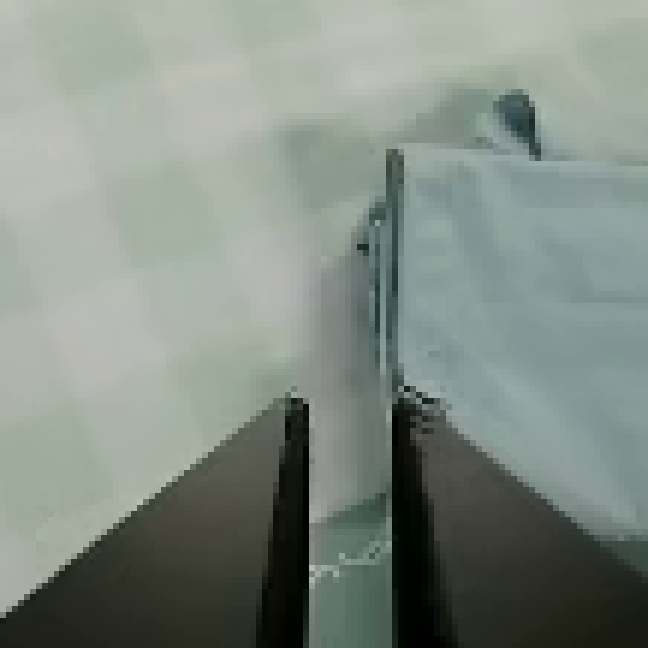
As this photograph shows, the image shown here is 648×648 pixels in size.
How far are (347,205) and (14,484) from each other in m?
0.17

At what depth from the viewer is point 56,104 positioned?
0.57 meters

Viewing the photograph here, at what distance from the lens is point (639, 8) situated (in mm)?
659

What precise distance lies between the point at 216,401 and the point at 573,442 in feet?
0.49

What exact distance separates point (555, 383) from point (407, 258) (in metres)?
0.08

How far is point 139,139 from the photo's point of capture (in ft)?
1.89

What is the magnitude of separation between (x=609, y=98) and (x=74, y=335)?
0.27 meters

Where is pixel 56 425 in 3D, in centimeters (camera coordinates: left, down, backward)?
(10.0, 3.7, -54.0)

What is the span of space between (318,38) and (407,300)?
0.12 m

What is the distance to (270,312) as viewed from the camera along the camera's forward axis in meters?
0.57

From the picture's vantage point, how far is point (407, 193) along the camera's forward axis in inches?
23.24

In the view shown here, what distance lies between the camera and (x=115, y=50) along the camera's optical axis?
0.58 metres

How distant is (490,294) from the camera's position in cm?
59.1

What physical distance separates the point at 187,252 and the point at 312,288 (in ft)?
0.17

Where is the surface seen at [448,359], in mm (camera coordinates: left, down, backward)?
(-51, 14, -579)

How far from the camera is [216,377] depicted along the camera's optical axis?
56.1 cm

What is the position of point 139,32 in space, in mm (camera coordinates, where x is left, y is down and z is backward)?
(76, -121, -588)

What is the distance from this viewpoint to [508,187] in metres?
0.60
